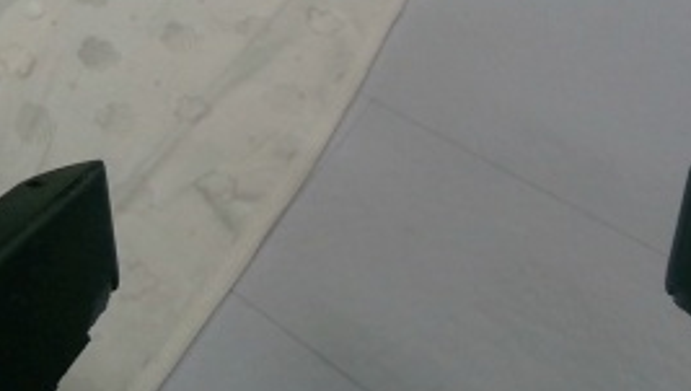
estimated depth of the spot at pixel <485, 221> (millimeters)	202
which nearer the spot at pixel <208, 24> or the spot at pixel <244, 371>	spot at pixel <244, 371>
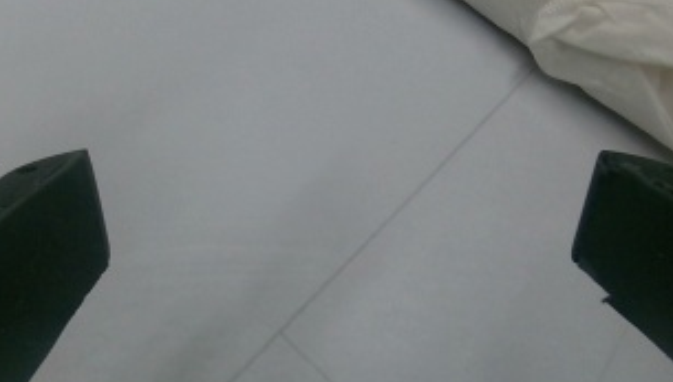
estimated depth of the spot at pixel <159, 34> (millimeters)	207
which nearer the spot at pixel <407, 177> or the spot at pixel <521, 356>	spot at pixel <521, 356>
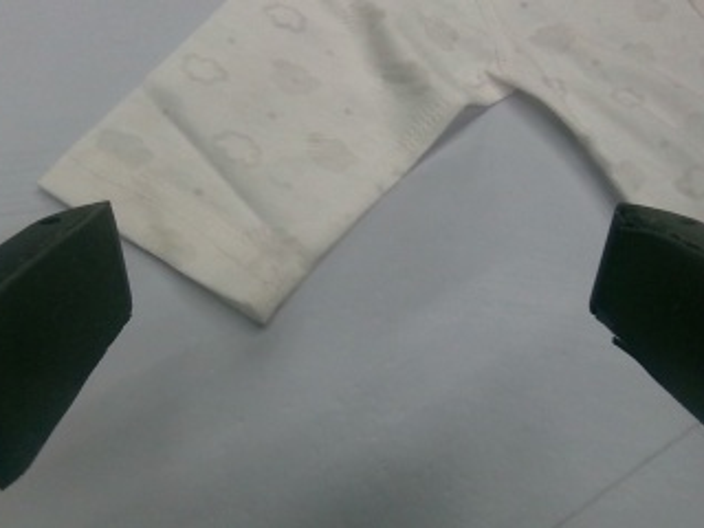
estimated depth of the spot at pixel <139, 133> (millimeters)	162
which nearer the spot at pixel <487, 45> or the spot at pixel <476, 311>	spot at pixel <476, 311>
